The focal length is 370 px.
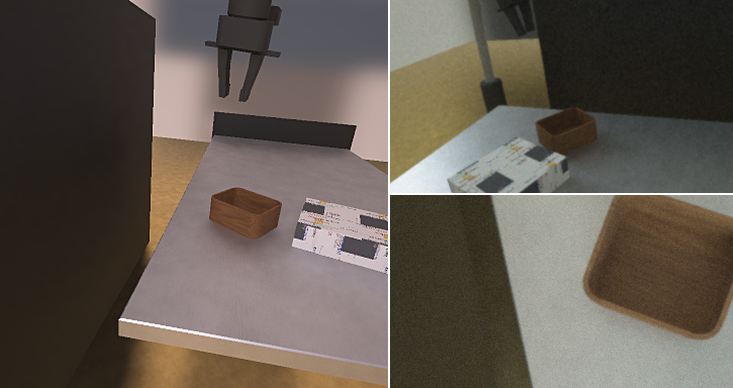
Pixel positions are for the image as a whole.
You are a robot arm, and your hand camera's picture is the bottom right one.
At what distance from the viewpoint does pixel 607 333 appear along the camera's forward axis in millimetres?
374

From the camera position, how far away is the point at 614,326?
1.224 ft

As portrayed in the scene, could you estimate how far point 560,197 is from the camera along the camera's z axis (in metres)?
0.40

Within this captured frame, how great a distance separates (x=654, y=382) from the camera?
35.8 cm

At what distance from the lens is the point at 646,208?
364 millimetres

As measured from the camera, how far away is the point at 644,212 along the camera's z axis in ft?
1.23

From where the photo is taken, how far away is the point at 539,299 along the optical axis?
39.4 cm

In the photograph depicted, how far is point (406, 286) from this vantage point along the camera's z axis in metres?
0.86
